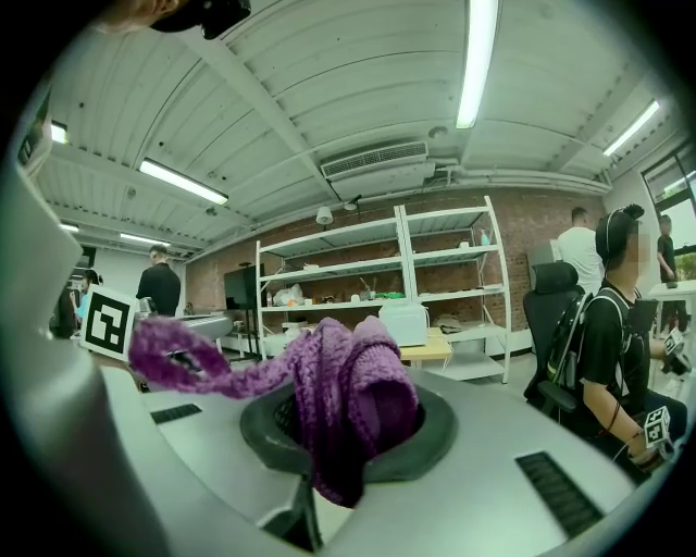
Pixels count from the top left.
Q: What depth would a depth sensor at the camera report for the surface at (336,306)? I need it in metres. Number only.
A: 1.75
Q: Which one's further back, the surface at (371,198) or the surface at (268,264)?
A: surface at (268,264)
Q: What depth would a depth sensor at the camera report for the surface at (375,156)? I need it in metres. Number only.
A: 1.64
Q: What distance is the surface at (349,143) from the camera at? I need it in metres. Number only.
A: 1.64
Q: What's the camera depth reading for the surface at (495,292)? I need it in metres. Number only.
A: 1.28
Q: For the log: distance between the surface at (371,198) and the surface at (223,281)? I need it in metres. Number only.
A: 3.71
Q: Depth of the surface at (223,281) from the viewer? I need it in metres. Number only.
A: 3.34
